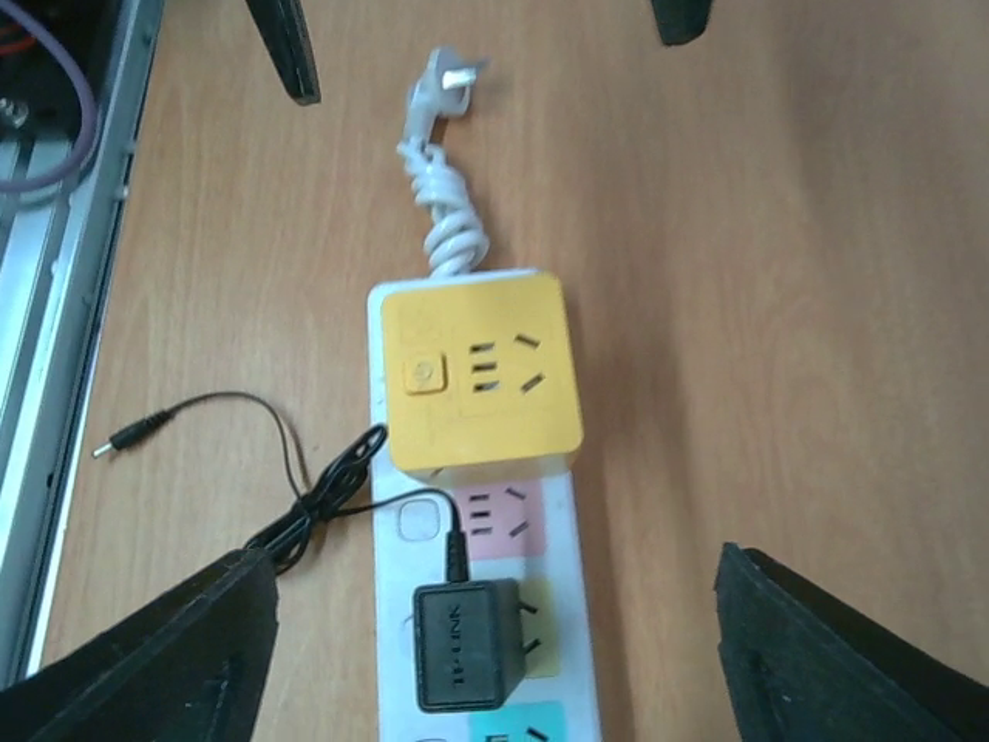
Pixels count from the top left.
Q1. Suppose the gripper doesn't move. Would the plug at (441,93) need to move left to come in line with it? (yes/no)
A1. no

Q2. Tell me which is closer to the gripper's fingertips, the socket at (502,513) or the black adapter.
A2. black adapter

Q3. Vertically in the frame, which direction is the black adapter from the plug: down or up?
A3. down

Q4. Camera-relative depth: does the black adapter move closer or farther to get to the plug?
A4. farther

